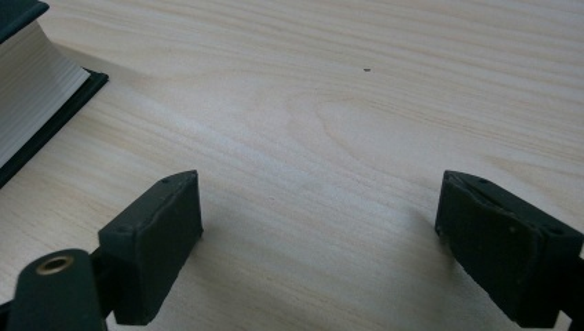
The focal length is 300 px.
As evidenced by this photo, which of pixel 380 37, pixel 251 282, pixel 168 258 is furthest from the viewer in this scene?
pixel 380 37

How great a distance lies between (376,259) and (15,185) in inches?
5.33

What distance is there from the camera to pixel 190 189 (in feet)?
0.270

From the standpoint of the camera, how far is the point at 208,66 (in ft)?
0.466

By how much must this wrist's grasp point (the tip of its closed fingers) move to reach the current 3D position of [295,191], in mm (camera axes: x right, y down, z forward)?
(-7, 1, -2)

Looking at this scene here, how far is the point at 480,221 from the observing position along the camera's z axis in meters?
0.073

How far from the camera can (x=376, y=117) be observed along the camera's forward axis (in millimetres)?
126

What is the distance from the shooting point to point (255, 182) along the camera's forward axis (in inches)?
4.41

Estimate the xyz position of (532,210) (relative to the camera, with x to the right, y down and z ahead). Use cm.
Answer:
(5.4, 1.0, 6.6)

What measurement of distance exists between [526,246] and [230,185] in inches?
3.45

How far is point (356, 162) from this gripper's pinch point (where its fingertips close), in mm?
19

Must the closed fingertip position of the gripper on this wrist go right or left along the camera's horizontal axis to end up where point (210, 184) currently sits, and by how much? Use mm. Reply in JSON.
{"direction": "left", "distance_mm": 39}

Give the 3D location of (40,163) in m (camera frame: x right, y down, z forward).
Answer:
(-0.099, -0.001, 0.117)

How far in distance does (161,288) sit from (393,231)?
7.4 centimetres

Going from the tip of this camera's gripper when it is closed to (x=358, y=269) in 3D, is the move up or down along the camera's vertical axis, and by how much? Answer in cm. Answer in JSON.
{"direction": "down", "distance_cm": 2.5}

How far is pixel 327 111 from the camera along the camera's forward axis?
0.128 m

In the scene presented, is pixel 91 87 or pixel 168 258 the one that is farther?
pixel 91 87

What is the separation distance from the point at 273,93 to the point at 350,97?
0.034 meters

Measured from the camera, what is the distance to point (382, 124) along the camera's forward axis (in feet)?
0.409

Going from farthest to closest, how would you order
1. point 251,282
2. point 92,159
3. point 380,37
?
point 380,37 → point 92,159 → point 251,282

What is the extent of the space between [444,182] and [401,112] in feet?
0.165

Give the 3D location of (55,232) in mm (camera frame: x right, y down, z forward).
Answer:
(-82, 23, 103)

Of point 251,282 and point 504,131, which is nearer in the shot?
point 251,282

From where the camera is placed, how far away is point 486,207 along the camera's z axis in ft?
0.230

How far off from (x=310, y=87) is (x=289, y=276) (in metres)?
0.081

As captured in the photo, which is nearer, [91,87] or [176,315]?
[176,315]

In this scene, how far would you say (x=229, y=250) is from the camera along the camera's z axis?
100mm
